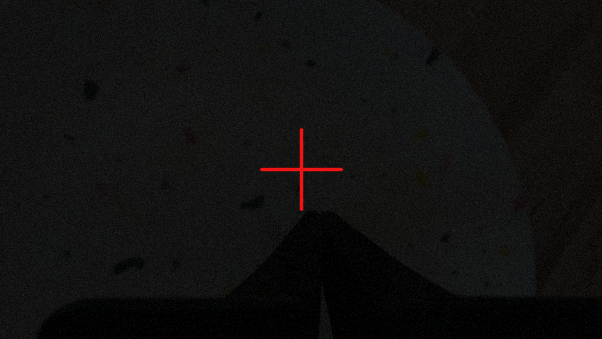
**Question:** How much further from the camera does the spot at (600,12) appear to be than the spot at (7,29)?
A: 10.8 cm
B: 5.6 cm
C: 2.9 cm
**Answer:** B

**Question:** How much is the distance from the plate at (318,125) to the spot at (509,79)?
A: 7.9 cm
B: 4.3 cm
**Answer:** A

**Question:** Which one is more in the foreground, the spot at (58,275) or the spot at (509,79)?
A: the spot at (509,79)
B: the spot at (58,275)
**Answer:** B

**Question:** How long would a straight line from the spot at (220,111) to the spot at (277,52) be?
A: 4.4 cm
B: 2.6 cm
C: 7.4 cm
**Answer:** B

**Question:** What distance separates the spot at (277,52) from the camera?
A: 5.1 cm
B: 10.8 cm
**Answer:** B

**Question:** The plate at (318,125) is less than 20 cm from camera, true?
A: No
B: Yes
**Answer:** B

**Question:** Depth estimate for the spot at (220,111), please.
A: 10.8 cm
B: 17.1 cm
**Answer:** A

